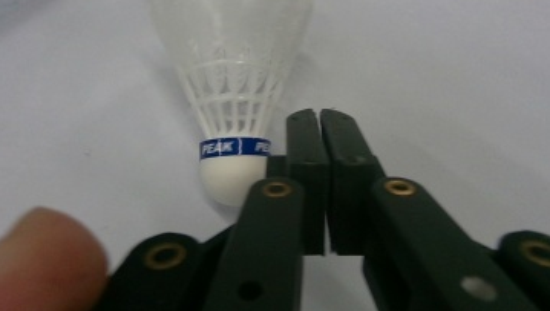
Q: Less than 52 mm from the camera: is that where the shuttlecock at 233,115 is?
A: No
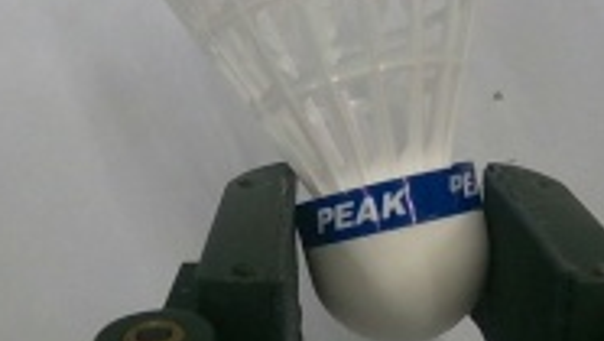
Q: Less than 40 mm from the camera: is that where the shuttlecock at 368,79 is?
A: No
